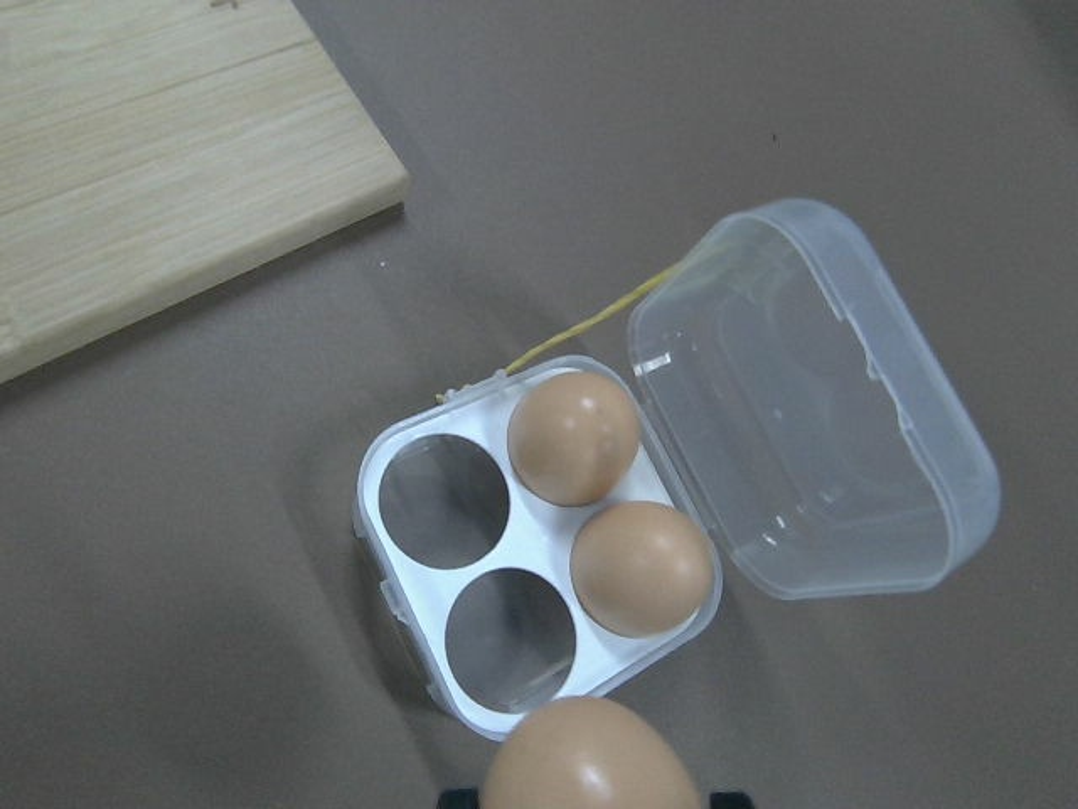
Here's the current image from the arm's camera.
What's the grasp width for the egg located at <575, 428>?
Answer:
42 mm.
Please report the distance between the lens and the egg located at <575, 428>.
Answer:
240 mm.
